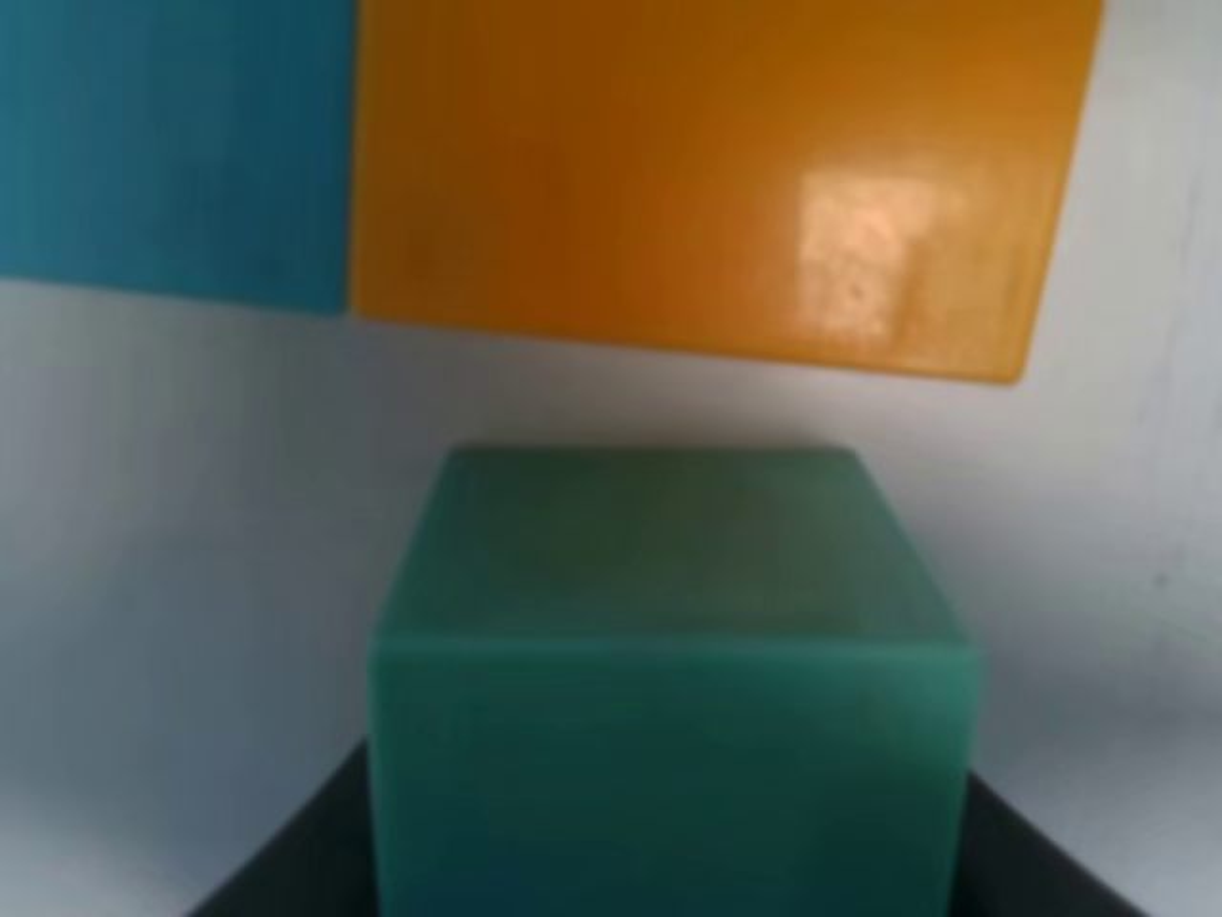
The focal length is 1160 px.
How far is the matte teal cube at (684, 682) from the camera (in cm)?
7.6
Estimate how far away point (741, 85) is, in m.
0.068
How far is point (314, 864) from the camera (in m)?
0.081
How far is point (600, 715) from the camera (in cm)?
7.7
